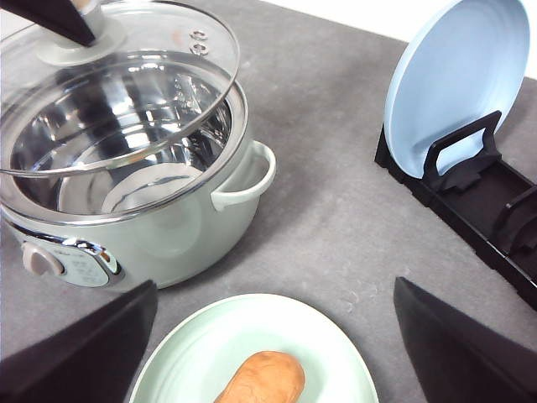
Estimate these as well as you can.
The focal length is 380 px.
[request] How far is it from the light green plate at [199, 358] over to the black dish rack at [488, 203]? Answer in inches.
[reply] 14.0
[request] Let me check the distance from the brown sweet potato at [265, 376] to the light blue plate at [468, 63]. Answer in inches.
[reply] 15.1
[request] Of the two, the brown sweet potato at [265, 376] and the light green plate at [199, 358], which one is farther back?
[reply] light green plate
